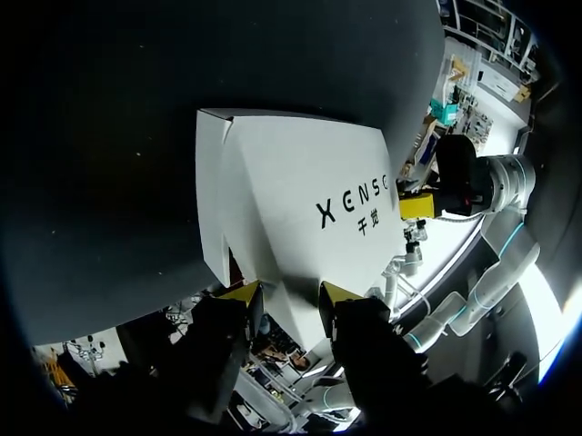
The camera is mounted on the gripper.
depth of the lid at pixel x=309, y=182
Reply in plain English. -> From the lens, the lid at pixel x=309, y=182 is about 11.8cm away.
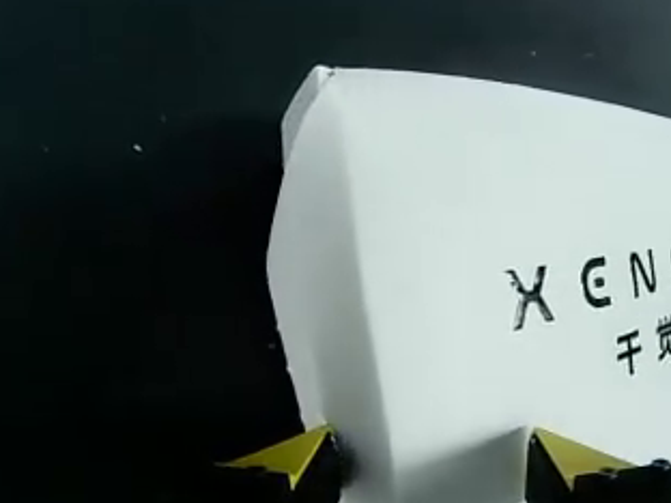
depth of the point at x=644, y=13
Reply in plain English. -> From the lens, the point at x=644, y=13 is about 20.5cm away.
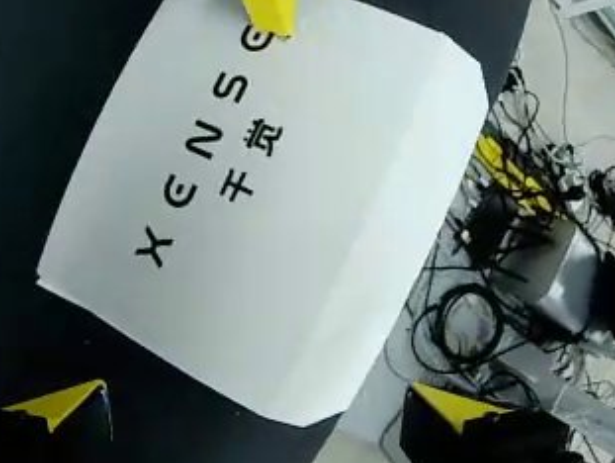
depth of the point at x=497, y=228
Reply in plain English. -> From the lens, the point at x=497, y=228 is about 107.3cm away.
